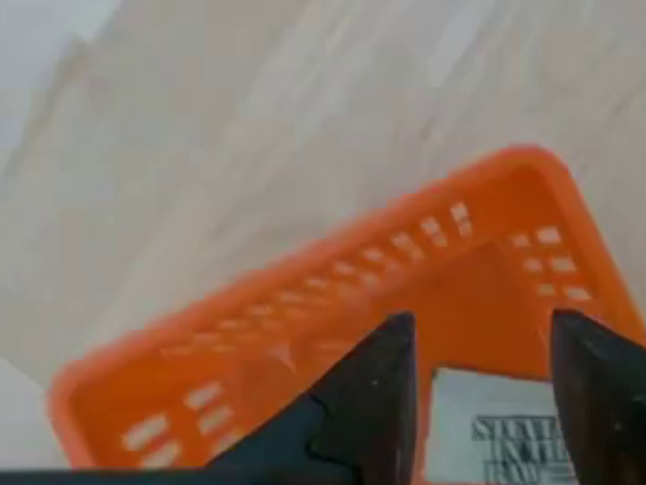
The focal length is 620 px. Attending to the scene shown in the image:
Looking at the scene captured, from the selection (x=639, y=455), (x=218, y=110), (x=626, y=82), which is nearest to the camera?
(x=639, y=455)

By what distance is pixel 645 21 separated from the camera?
0.158 m

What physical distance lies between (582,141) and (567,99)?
13mm

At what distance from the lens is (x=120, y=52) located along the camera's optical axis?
18.9cm

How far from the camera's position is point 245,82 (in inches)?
7.16

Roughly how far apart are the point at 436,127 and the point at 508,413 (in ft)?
0.269

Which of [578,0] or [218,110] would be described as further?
[218,110]

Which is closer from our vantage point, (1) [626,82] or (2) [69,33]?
(1) [626,82]

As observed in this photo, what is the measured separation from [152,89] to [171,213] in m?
0.036

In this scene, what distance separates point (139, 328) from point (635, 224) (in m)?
0.146

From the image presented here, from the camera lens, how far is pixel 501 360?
0.166 metres

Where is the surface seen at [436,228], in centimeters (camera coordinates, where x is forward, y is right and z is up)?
(16.7, 3.2, 0.4)

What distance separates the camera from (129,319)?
0.625ft

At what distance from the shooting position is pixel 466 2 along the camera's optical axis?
16.8 centimetres

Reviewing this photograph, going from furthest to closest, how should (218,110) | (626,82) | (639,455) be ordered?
(218,110), (626,82), (639,455)

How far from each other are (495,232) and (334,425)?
0.110 m

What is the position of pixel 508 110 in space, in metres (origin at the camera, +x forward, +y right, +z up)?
(0.167, 0.052, 0.037)

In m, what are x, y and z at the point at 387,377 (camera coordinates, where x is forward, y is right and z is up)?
(0.079, 0.008, -0.017)

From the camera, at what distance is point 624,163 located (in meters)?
0.160

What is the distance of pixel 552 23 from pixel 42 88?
0.150 metres

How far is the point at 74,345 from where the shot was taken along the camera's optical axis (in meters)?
0.195

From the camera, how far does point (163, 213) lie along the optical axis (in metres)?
0.188

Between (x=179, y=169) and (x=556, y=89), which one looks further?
(x=179, y=169)
